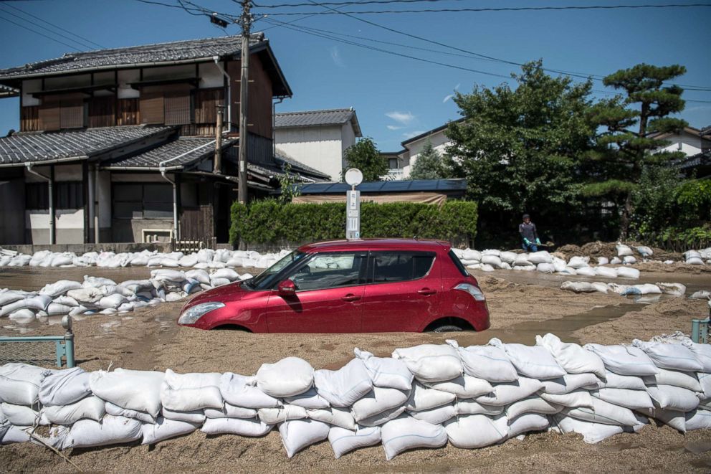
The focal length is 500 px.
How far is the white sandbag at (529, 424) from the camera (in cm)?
382.4
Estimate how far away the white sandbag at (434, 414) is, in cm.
372.1
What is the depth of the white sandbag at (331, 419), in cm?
363.9
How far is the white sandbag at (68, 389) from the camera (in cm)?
367.2
